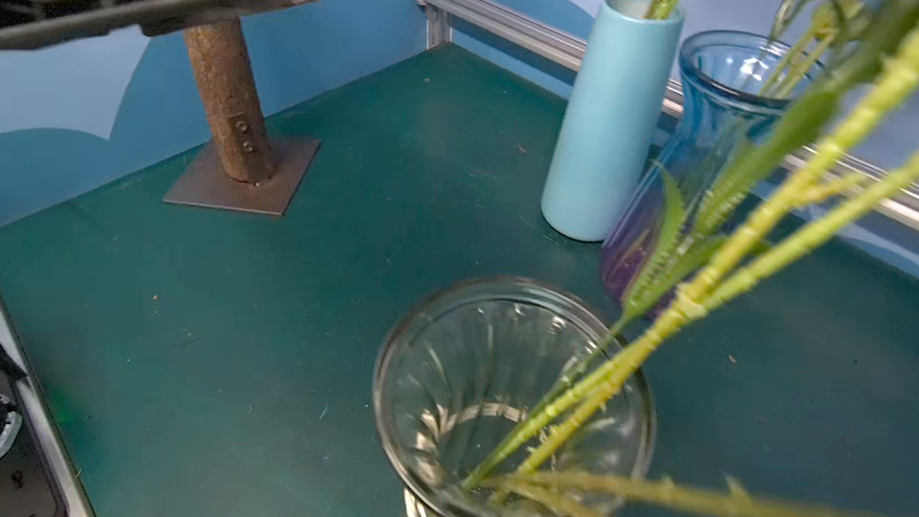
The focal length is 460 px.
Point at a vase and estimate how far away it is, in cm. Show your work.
Position in the image: (614, 105)
Edge pixels: (568, 104), (654, 129)
Apparent size = sqrt((654 - 568)**2 + (129 - 104)**2) = 90 px
Real size ~ 8.2 cm
Distance = focal length * real size / apparent size = 460 * 8.2 / 90 = 41.9 cm
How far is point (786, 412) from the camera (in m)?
0.419
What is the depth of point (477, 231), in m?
0.555
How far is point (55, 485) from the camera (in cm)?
34.6
